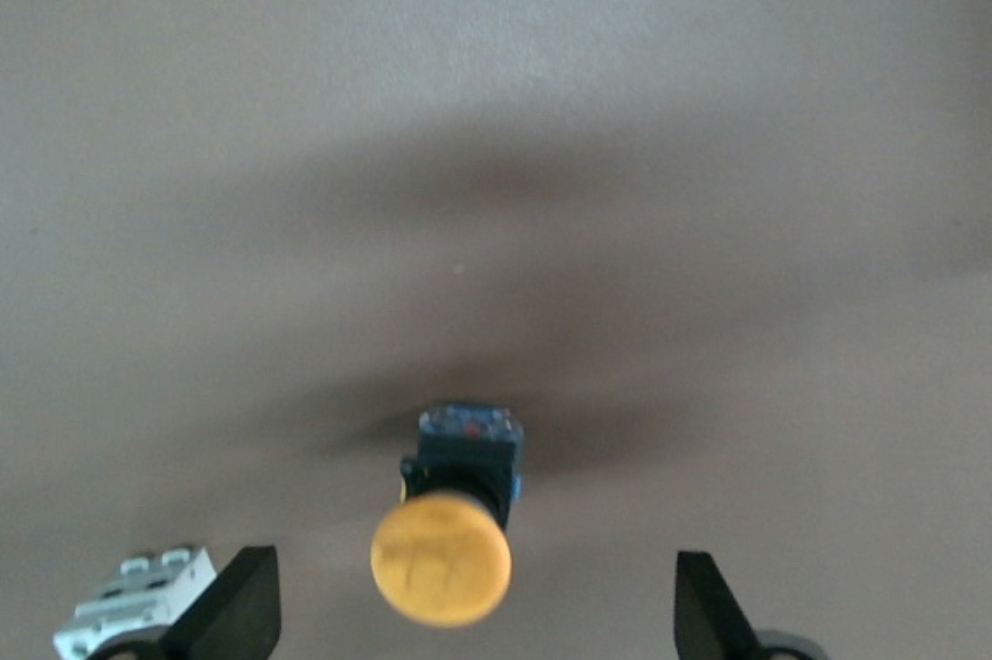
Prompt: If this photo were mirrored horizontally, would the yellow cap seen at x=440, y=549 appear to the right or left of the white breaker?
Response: left

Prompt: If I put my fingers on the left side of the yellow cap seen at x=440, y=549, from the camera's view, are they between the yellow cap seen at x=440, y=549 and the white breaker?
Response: yes

